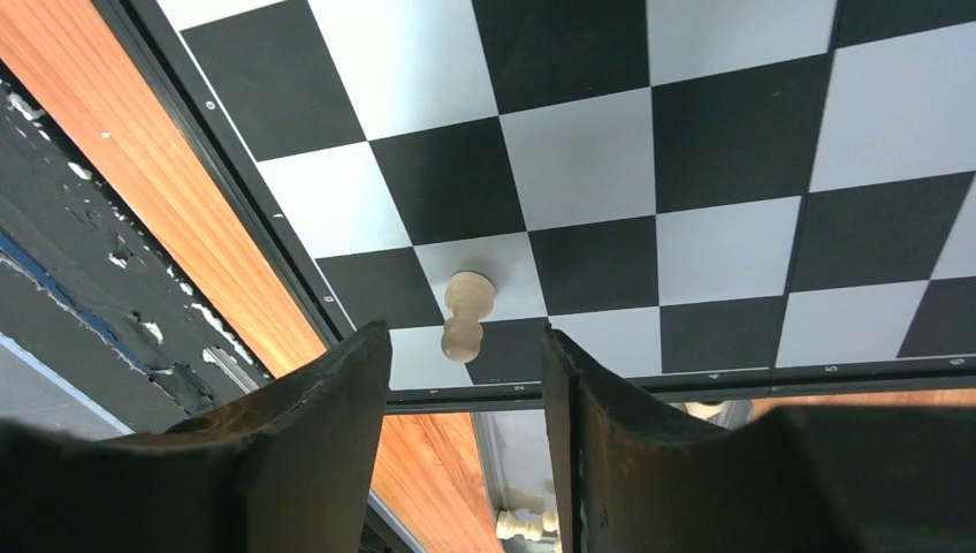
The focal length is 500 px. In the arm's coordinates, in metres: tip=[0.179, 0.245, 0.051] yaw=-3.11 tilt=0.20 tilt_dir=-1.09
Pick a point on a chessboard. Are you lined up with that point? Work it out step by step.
Chessboard: pixel (689, 164)
Going straight down, the gripper lands at: (463, 333)
Gap right in the picture ≈ 0.058 m
Gap up in the picture ≈ 0.050 m
Picture right, in the arm's axes = (cos(yaw), sin(yaw)) = (cos(-3.11), sin(-3.11)) = (-1.000, -0.032)
Picture up, in the arm's axes = (-sin(yaw), cos(yaw)) = (0.032, -1.000)
Move = gap right × picture right + gap up × picture up = 0.058 × (-1.000, -0.032) + 0.050 × (0.032, -1.000) = (-0.056, -0.052) m
Target = tip + move = (0.179, 0.245) + (-0.056, -0.052) = (0.123, 0.193) m
Distance to move = √((-0.056)² + (-0.052)²) = 0.076 m
Lined up (within 0.02 m)? 0.076 ≥ 0.02, so no
